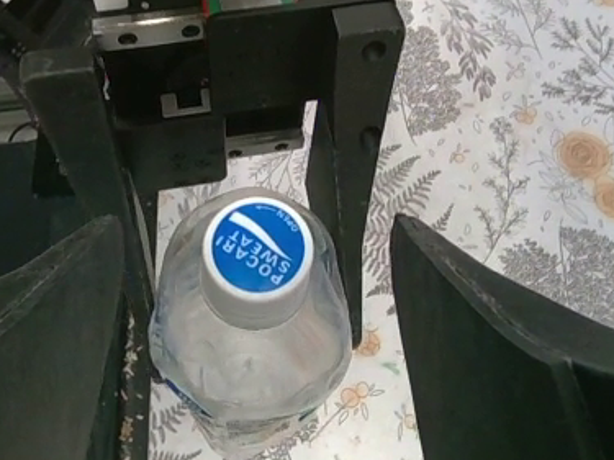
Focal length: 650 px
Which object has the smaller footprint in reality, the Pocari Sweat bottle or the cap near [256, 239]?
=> cap
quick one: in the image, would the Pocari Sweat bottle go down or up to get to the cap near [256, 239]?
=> up
